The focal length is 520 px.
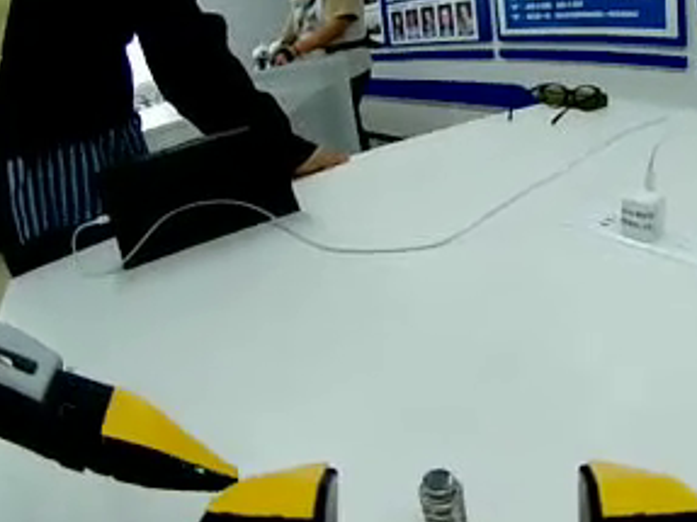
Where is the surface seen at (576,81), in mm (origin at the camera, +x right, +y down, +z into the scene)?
(1147, -930, 2315)

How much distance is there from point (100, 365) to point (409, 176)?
46.0 centimetres

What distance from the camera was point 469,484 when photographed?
222 mm

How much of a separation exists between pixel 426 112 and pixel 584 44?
1531 mm

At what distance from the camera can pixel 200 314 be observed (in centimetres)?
43.1

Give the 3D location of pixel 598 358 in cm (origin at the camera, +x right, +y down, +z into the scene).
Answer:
(14.9, 6.1, 27.9)

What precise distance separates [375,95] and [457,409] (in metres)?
4.124

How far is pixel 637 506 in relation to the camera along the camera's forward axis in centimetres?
7.4

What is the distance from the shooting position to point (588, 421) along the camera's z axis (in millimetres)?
237

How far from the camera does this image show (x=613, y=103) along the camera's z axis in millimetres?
938

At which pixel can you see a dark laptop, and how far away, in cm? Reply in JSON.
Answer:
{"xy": [200, 200], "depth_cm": 58.1}

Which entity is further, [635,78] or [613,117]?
[635,78]

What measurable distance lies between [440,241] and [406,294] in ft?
0.306

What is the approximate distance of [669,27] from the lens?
1.721 metres

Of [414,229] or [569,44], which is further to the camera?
[569,44]

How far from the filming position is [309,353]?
351 mm

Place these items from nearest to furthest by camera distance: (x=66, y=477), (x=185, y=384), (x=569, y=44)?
1. (x=66, y=477)
2. (x=185, y=384)
3. (x=569, y=44)

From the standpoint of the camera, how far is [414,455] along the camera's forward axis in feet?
0.815

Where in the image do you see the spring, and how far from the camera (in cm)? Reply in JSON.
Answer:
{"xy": [445, 518], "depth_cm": 16.6}
